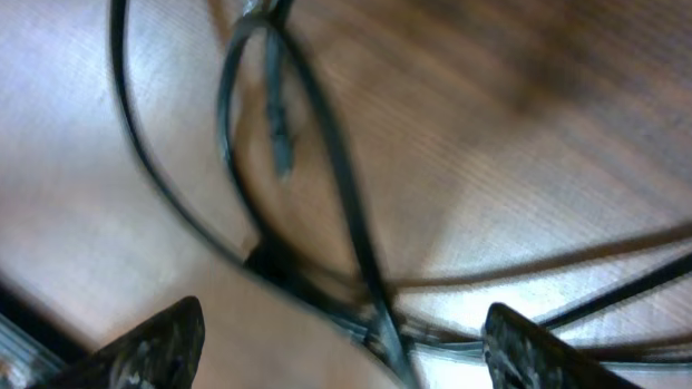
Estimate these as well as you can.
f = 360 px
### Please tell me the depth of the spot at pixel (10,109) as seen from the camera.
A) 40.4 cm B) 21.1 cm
B

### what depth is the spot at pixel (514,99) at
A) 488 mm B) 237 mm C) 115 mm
C

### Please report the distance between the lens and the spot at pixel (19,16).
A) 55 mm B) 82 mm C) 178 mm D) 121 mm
C

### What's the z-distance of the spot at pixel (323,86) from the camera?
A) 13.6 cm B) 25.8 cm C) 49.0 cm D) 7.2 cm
A

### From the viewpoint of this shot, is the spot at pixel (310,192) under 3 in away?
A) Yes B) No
B

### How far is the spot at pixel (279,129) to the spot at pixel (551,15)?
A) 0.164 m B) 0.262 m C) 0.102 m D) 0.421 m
C

